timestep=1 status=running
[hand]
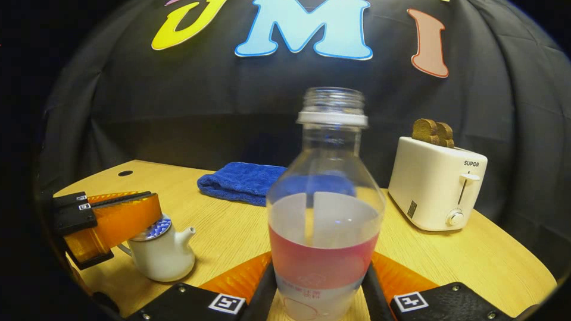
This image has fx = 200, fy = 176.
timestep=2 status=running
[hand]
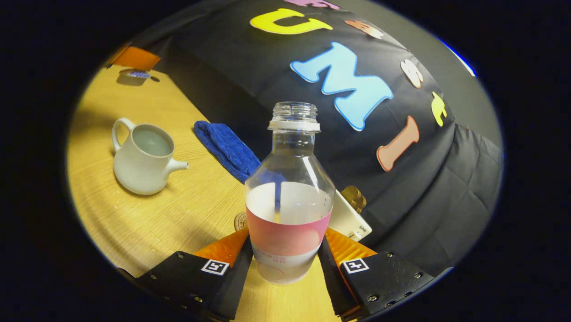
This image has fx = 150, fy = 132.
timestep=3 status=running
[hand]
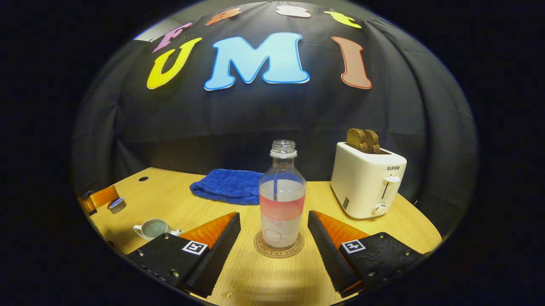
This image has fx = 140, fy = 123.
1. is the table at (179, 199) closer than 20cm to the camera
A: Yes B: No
B
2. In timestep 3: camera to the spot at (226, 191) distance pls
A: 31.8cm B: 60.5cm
A
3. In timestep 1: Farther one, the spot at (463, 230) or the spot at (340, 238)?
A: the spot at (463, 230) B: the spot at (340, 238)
A
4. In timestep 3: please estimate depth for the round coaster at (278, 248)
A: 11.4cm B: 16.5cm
B
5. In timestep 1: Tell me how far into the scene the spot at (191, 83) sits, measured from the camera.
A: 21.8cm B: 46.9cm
B
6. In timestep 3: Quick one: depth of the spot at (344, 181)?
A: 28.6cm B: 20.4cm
A
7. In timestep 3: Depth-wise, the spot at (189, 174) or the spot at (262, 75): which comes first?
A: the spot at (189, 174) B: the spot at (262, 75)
B
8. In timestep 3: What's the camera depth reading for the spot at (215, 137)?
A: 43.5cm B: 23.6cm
A
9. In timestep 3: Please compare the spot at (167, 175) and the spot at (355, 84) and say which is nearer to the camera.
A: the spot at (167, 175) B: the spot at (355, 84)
B
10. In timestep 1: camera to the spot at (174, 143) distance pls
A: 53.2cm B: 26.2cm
A
